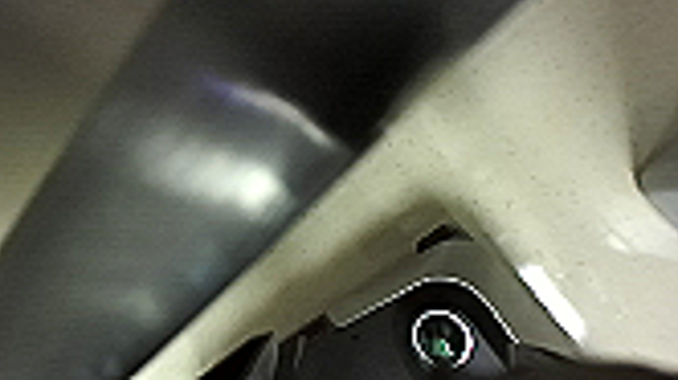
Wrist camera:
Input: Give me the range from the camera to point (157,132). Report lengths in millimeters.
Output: Looking through the camera, point (157,132) is about 142 millimeters away.
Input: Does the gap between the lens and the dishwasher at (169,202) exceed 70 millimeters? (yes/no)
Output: yes
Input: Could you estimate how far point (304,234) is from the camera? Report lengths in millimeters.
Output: The z-distance from the camera to point (304,234) is 724 millimeters.
